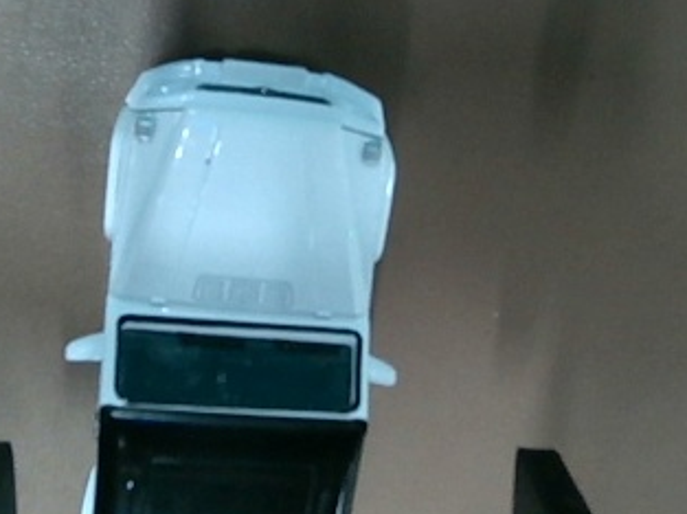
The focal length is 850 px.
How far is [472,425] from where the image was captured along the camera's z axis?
20.4 cm

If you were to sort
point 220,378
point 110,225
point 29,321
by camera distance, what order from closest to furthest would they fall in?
point 220,378
point 110,225
point 29,321

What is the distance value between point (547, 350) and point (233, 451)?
9.1cm

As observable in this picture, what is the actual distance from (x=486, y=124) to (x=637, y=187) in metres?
0.038

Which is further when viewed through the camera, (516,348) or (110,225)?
(516,348)

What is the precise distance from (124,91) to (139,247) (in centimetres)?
4.1

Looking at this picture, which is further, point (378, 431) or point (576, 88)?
point (378, 431)

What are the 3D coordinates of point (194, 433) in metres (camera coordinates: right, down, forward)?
(-0.023, 0.027, 0.134)

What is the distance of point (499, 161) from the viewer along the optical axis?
180 millimetres

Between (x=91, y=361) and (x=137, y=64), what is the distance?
65mm

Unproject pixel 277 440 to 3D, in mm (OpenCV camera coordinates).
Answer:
(-10, 28, 136)

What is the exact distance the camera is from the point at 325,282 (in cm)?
14.3

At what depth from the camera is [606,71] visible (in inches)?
6.88

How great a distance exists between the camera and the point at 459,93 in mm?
173

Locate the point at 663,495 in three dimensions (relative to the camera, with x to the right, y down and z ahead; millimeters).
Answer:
(80, 59, 220)

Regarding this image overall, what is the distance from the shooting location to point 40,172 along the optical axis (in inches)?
6.62

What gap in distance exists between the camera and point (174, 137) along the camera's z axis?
0.139m

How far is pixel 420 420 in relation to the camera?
0.663ft

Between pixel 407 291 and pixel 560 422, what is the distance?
0.052 meters

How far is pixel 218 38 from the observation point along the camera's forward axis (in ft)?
0.532

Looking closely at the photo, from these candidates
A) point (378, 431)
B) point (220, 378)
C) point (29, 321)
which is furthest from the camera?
point (378, 431)

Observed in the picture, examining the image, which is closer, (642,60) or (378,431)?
(642,60)
